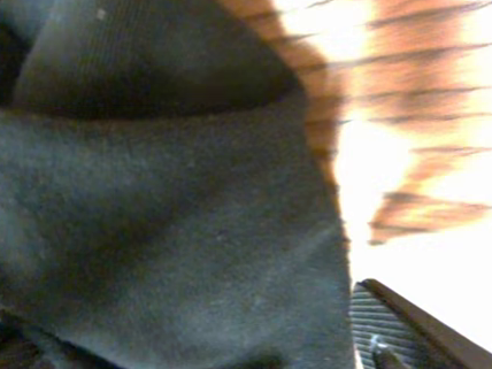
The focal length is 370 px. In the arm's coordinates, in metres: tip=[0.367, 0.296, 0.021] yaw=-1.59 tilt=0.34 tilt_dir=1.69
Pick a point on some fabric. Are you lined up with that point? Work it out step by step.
Fabric: pixel (94, 206)
Spot straight below the gripper: (223, 289)
Error right in the picture ≈ -0.027 m
Error up in the picture ≈ 0.025 m
Picture right, in the arm's axes = (cos(yaw), sin(yaw)) = (cos(-1.59), sin(-1.59)) = (-0.019, -1.000)
Picture up, in the arm's axes = (-sin(yaw), cos(yaw)) = (1.000, -0.019)
Move = error right × picture right + error up × picture up = -0.027 × (-0.019, -1.000) + 0.025 × (1.000, -0.019) = (0.026, 0.027) m
New position = tip + move = (0.367, 0.296) + (0.026, 0.027) = (0.393, 0.323) m
Distance to move = √(0.026² + 0.027²) = 0.037 m
Lined up (within 0.02 m)? 0.037 ≥ 0.02, so no
